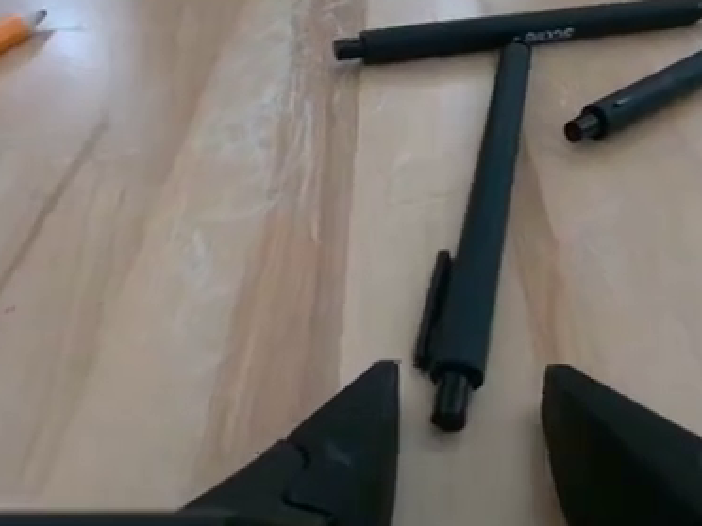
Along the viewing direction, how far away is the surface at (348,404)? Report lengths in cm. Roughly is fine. 9
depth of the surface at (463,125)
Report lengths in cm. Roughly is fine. 16
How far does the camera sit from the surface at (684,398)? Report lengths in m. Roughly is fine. 0.10
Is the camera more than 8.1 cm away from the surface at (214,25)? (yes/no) Yes.
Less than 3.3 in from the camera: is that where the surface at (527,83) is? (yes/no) No.
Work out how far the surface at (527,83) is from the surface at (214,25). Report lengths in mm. 101
